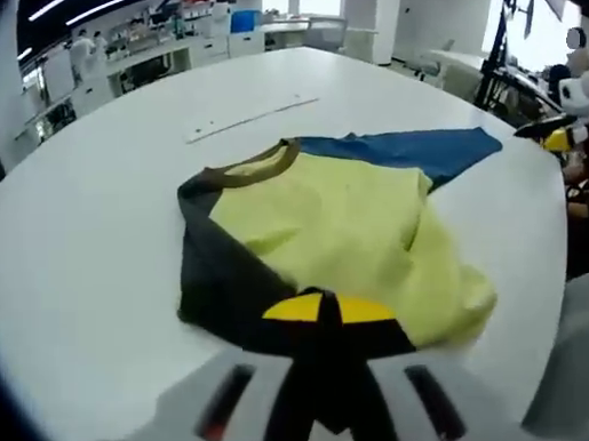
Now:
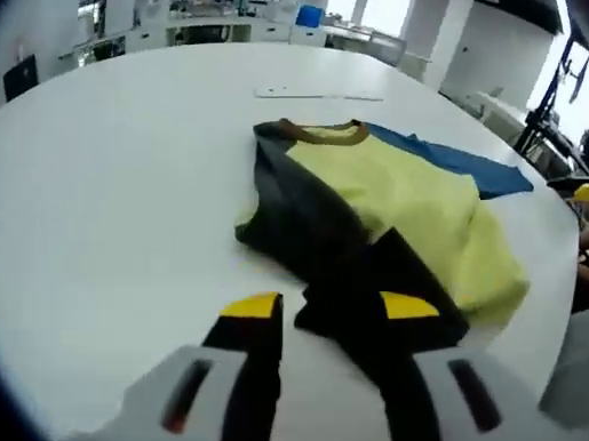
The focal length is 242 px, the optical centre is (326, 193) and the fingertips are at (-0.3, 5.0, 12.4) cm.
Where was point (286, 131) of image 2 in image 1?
[211, 182]
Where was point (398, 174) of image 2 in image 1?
[331, 194]
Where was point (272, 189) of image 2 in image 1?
[192, 267]
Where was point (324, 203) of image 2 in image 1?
[239, 270]
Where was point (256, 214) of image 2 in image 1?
[182, 295]
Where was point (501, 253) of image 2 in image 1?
[451, 271]
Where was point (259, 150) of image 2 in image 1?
[183, 216]
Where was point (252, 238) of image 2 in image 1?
[188, 317]
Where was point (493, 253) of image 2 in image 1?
[442, 275]
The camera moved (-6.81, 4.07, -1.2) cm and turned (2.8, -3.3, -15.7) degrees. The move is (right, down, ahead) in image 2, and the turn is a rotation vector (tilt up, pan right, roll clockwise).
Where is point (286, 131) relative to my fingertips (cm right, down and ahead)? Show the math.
Same point in image 1: (211, 182)
Lens distortion: too large to triangulate
Estimated depth ≈ 29.2 cm
Right of the camera ≈ -5.0 cm
Down from the camera ≈ -7.6 cm
From the fingertips = (right, down, depth) − fingertips = (-5.0, -7.6, 29.2) − (-0.3, 5.0, 12.4) = (-4.7, -12.6, 16.8) cm
Between the fingers? no
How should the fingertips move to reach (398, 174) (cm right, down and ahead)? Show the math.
Same point in image 1: (331, 194)
Lens distortion: small
With the camera's turn undone = (331, 194) rotated by (-2.8, 3.3, 15.7) degrees = (343, 209)
Parallax in x = 343 − 398 = -55 px
Pixels from centre = 343 − 326 = 17 px
Depth = (focal length × move right − pixels from centre × move ahead) / parallax = (242 × (-6.81) − 17 × (-1.2)) / (-55) = (-1648.02 − (-20.4)) / (-55) = -1627.62 / (-55) = 29.6 cm
Right of the camera ≈ 9.1 cm
Down from the camera ≈ -2.4 cm
From the fingertips = (right, down, depth) − fingertips = (9.1, -2.4, 29.6) − (-0.3, 5.0, 12.4) = (9.4, -7.4, 17.2) cm
Between the fingers? no
